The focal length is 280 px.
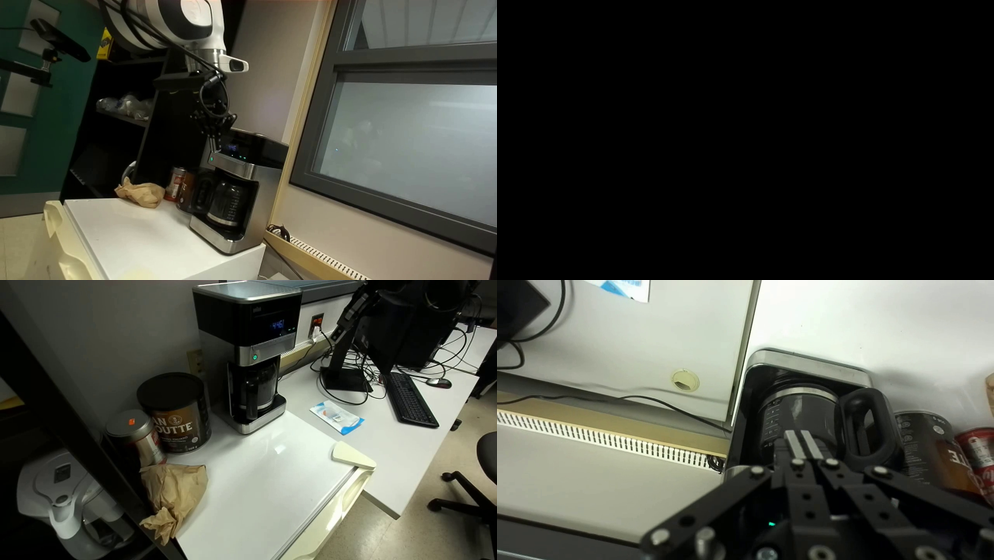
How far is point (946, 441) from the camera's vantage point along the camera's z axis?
1.513ft

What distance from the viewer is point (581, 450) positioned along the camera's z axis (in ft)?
2.28

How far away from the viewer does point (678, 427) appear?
0.79 meters

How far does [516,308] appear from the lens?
0.67 meters

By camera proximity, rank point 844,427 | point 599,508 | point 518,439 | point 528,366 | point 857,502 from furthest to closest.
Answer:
1. point 528,366
2. point 518,439
3. point 599,508
4. point 844,427
5. point 857,502

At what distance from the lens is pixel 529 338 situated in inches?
28.19

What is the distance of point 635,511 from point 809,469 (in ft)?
1.88

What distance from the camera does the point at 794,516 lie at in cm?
9.0

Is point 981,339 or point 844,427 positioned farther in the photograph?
point 981,339

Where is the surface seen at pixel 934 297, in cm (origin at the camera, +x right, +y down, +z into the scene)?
(24.6, -16.1, 37.1)

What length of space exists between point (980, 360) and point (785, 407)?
29.7 centimetres

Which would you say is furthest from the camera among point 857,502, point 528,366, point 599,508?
point 528,366

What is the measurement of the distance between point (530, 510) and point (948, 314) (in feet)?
2.61

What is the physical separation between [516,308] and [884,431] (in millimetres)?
823

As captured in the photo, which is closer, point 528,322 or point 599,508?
point 599,508

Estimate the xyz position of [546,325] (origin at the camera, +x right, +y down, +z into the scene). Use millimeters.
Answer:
(-485, -233, 696)

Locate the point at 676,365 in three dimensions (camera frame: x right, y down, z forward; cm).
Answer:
(-17.5, -13.9, 72.0)

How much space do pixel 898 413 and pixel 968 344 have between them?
0.488 feet

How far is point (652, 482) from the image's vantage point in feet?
2.19

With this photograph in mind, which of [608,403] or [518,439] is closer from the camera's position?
[518,439]

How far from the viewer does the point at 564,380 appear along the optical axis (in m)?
0.81

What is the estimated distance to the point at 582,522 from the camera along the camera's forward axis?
57.0 cm

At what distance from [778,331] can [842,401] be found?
0.15m
